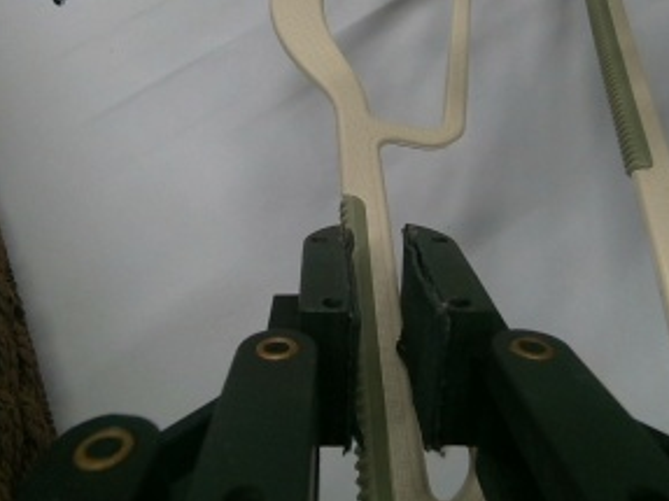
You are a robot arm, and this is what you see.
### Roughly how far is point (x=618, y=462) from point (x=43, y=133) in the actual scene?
The segment joining point (x=618, y=462) and point (x=43, y=133) has a length of 25.8 centimeters.

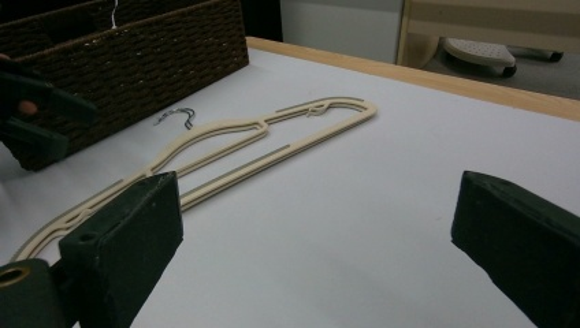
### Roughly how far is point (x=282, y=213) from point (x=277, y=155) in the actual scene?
The segment joining point (x=282, y=213) and point (x=277, y=155) has a length of 8.2 centimeters.

